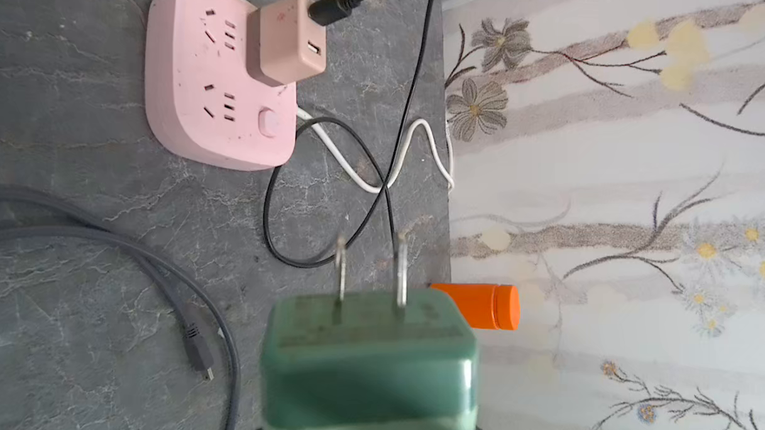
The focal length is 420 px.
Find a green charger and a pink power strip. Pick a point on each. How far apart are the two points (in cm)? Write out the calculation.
Green charger: at (367, 361), depth ≈ 7.1 cm
Pink power strip: at (220, 117), depth ≈ 24.7 cm
Gap in the image plane ≈ 11.4 cm
Depth gap = 24.7 - 7.1 = 17.6 cm
Straight-line distance = √(gap in the image plane² + depth gap²) = √(11.4² + 17.6²) = 21.0 cm
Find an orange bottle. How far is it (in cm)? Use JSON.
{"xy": [489, 303], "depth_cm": 52.4}
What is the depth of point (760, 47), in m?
0.546
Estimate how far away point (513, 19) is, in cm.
71.5
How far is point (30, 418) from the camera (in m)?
0.184
